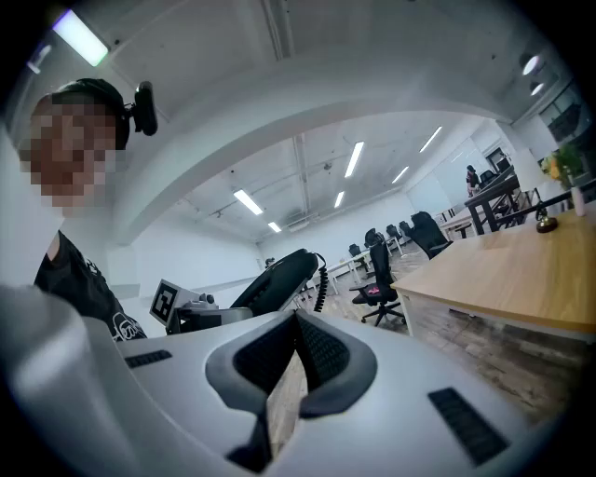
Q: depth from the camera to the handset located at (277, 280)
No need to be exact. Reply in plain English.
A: From the viewpoint of this photo, the handset located at (277, 280) is 19 cm away.
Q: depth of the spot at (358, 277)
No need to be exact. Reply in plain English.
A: From the viewpoint of this photo, the spot at (358, 277) is 371 cm away.
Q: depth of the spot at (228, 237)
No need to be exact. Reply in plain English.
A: From the viewpoint of this photo, the spot at (228, 237) is 423 cm away.
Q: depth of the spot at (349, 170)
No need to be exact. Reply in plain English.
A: From the viewpoint of this photo, the spot at (349, 170) is 322 cm away.
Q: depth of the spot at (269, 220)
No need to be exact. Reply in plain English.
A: From the viewpoint of this photo, the spot at (269, 220) is 535 cm away.
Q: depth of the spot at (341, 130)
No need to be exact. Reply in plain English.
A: From the viewpoint of this photo, the spot at (341, 130) is 278 cm away.
